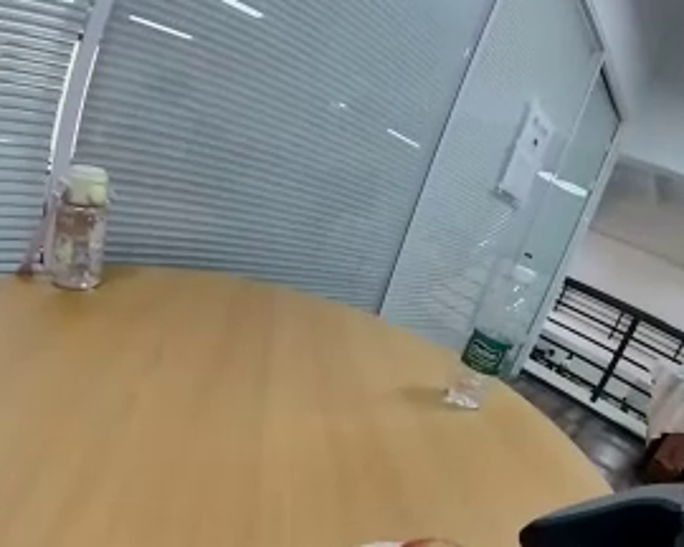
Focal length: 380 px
- Let me know the depth of the spot at (x=231, y=297).
a: 340 centimetres
b: 73 centimetres
c: 157 centimetres
- b
- Is it the spot at (x=241, y=345) or the spot at (x=249, y=284) that's farther from the camera?
a: the spot at (x=249, y=284)
b: the spot at (x=241, y=345)
- a
- Who's farther from the camera here, the spot at (x=361, y=398) or the spot at (x=662, y=272)?
a: the spot at (x=662, y=272)
b: the spot at (x=361, y=398)
- a
- Could you estimate how far the spot at (x=586, y=193) is from the camera?
a: 263 centimetres
b: 476 centimetres
- a
- Work out how far the spot at (x=368, y=459) is from the camera's viewpoint.
a: 61 centimetres
b: 35 centimetres
- b
- Give me the direct distance from the spot at (x=662, y=272) to the spot at (x=586, y=193).
a: 243 centimetres
b: 517 centimetres
c: 115 centimetres
d: 54 centimetres
- a
